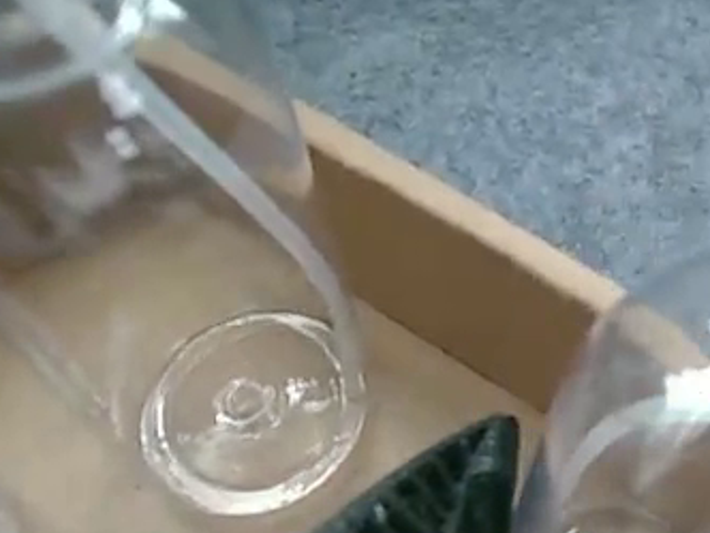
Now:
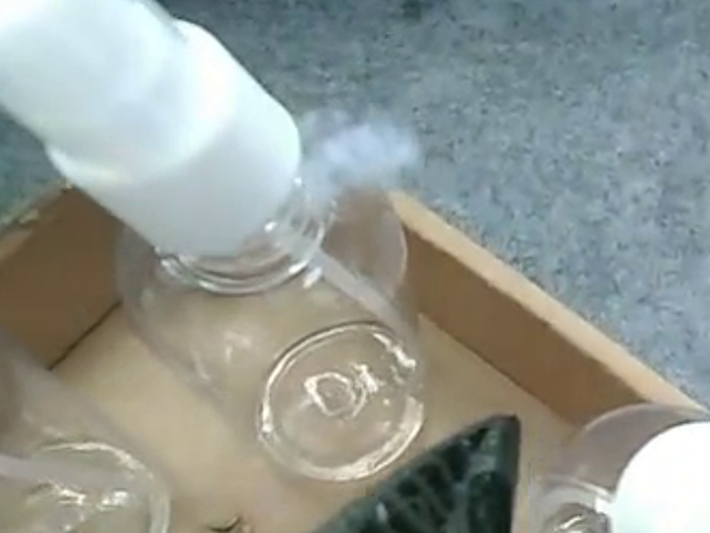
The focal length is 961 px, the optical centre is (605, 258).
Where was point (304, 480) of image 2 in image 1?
[207, 516]
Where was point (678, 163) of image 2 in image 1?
[670, 116]
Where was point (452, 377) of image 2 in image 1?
[401, 373]
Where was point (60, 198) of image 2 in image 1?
out of view
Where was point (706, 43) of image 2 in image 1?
out of view
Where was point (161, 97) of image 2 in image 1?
out of view
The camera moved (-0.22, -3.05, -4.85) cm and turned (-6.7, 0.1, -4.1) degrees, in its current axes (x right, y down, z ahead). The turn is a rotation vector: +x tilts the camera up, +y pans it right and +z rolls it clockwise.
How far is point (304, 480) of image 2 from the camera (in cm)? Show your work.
In image 1: (207, 516)
Lens distortion: small
Corrected for the turn = (207, 516) rotated by (6.7, -0.1, 4.1) degrees = (201, 371)
Shift in y = 371 - 480 = -109 px
Pixels from centre = 371 - 258 = 113 px
Depth = (focal length * move down - pixels from centre * move ahead) / shift = (961 * (-3.05) - 113 * (-4.85)) / (-109) = (-2931.05 - (-548.05)) / (-109) = -2383 / (-109) = 21.9 cm
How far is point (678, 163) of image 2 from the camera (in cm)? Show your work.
In image 1: (670, 116)
Lens distortion: small
Corrected for the turn = (670, 116) rotated by (6.7, -0.1, 4.1) degrees = (684, 4)
Shift in y = 4 - 163 = -159 px
Pixels from centre = 4 - 258 = -254 px
Depth = (focal length * move down - pixels from centre * move ahead) / shift = (961 * (-3.05) - (-254) * (-4.85)) / (-159) = (-2931.05 - 1231.9) / (-159) = -4162.95 / (-159) = 26.2 cm
